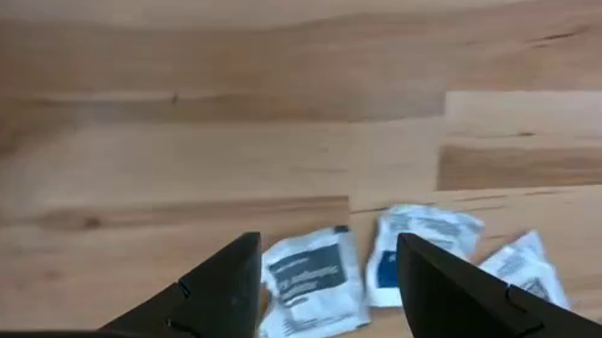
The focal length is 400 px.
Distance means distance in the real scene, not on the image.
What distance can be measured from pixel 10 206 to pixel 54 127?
36 mm

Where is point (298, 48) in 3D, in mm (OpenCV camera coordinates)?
(-1, -46, 153)

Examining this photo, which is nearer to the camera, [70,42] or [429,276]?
[429,276]

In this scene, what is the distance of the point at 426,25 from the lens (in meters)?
0.159

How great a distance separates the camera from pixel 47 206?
152 mm

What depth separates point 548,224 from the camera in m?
0.191

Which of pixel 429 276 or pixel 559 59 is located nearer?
pixel 429 276

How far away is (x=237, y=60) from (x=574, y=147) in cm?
15.5

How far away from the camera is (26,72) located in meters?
0.140

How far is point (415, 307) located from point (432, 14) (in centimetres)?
11.9

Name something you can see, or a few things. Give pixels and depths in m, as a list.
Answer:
- squarish white sachet (312,288): 0.176 m

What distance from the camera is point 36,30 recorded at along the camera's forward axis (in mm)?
137

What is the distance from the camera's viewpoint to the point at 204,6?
144 millimetres

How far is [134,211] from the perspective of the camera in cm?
15.7

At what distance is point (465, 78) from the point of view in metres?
0.167

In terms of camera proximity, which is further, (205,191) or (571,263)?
(571,263)

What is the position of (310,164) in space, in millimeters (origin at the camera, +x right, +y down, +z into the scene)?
(4, -2, 165)

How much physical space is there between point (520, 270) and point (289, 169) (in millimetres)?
125
